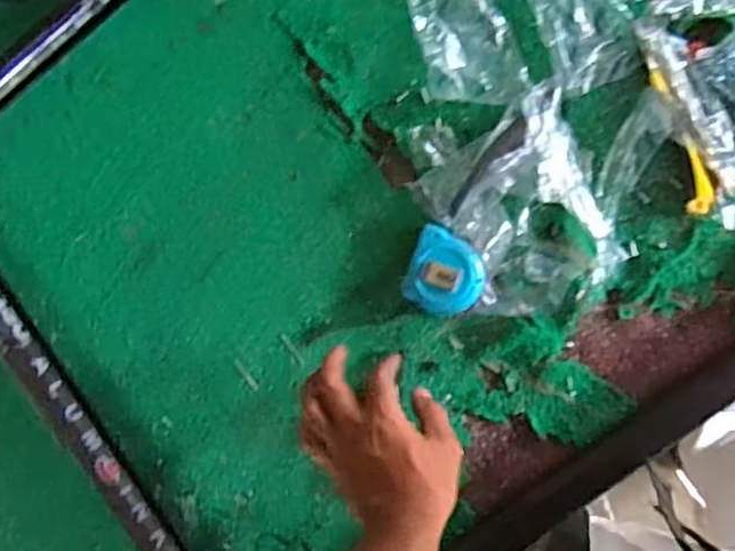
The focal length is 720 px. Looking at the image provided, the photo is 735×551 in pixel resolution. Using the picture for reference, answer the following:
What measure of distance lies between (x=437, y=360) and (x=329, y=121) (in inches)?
9.67

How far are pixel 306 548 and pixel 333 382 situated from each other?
202mm

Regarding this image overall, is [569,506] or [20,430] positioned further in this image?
[20,430]

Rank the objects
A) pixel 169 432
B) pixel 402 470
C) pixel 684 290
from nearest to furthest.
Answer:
pixel 402 470, pixel 684 290, pixel 169 432

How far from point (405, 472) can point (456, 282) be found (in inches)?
6.99

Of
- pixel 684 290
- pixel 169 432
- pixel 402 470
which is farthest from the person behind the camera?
pixel 169 432

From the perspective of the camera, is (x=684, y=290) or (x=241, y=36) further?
(x=241, y=36)

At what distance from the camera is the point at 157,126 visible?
2.357 feet

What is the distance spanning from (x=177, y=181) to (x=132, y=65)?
126mm

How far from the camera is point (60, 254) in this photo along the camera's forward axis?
71.7 centimetres

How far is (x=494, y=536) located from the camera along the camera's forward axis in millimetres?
645

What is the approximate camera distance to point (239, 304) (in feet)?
2.294

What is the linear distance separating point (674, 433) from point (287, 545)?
0.363 meters

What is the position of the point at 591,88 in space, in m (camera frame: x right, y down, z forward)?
(0.198, -0.165, 0.640)

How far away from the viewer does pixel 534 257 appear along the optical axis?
25.33 inches

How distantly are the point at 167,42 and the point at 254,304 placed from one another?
276 millimetres

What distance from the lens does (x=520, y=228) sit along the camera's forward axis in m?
0.643

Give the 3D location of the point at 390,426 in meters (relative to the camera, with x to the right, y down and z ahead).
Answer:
(0.017, 0.112, 0.535)

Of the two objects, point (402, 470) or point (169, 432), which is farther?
point (169, 432)

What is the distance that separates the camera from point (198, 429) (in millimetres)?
702

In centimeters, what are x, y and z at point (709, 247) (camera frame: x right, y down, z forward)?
(29.5, -2.4, 62.7)

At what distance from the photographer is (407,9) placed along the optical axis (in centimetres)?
66.2

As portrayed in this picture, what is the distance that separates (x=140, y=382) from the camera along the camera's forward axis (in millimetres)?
710
